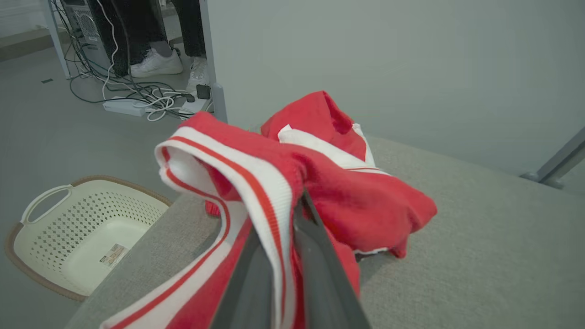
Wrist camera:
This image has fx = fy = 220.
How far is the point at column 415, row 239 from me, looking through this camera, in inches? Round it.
Approx. 9 in
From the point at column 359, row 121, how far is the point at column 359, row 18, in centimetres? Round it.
Approx. 26 cm
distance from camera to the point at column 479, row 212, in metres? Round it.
Approx. 0.25 m
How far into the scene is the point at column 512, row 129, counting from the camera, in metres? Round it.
Approx. 0.51 m
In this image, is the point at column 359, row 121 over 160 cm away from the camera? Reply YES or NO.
NO
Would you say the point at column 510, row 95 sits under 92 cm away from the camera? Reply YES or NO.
YES
